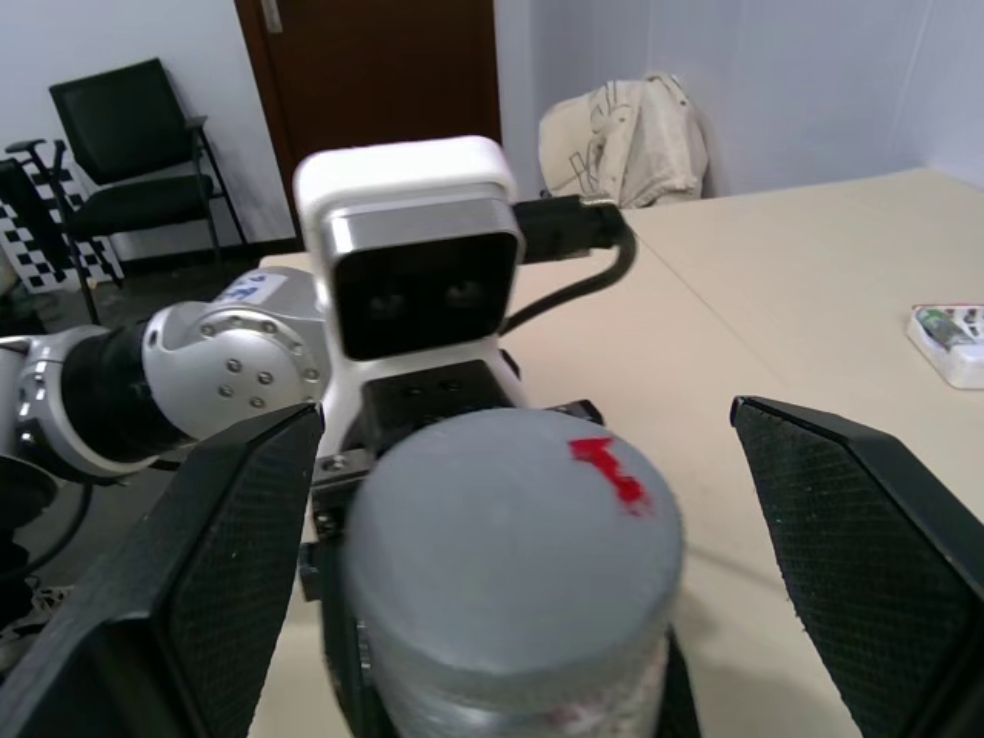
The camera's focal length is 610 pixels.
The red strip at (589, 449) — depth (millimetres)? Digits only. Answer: 91
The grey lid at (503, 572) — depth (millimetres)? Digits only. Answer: 76
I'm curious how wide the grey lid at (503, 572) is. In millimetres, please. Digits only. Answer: 45
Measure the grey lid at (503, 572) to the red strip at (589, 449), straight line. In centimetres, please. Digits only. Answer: 2.4
